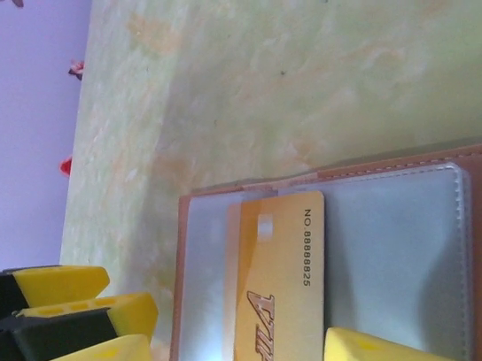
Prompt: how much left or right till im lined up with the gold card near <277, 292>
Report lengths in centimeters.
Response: right 1.3

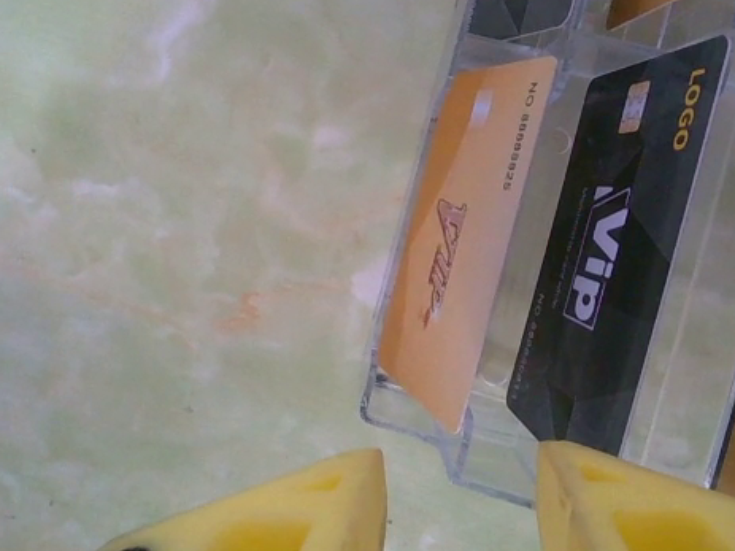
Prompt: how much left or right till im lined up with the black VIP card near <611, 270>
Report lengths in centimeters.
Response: right 3.1

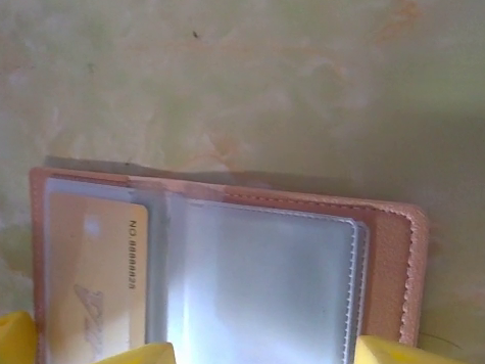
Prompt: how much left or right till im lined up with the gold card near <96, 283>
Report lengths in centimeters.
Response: left 6.4

